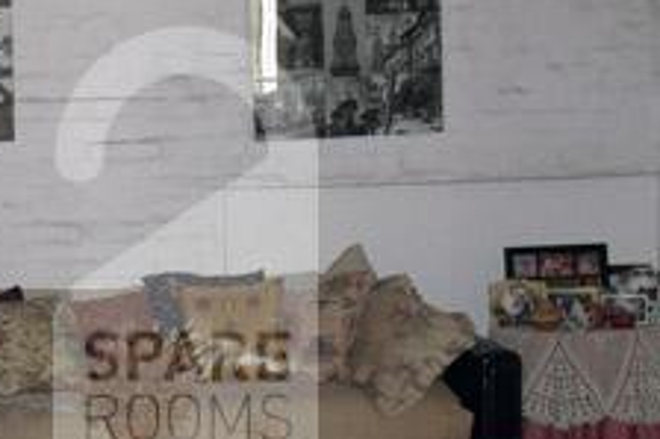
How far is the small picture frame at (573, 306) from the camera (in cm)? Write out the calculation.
Endpoints: (550, 296), (603, 296)
Real span ≈ 21.1 cm
Span in the image = 603 − 550 = 53 px
Focal length ≈ 1770 px
Distance = focal length × real span ÷ span in the image = 1770 × 21.1 ÷ 53 = 704.7 cm
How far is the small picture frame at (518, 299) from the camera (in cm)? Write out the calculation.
Endpoints: (487, 300), (549, 300)
Real span ≈ 24.8 cm
Span in the image = 549 − 487 = 62 px
Distance = focal length × real span ÷ span in the image = 1770 × 24.8 ÷ 62 = 708.0 cm
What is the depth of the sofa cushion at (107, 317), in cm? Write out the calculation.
Endpoints: (72, 316), (151, 308)
Real span ≈ 29.4 cm
Span in the image = √((151 − 72)² + (316 − 308)²) = 79 px
Distance = focal length × real span ÷ span in the image = 1770 × 29.4 ÷ 79 = 658.7 cm
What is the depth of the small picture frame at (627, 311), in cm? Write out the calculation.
Endpoints: (604, 311), (645, 311)
Real span ≈ 16.5 cm
Span in the image = 645 − 604 = 41 px
Distance = focal length × real span ÷ span in the image = 1770 × 16.5 ÷ 41 = 712.3 cm
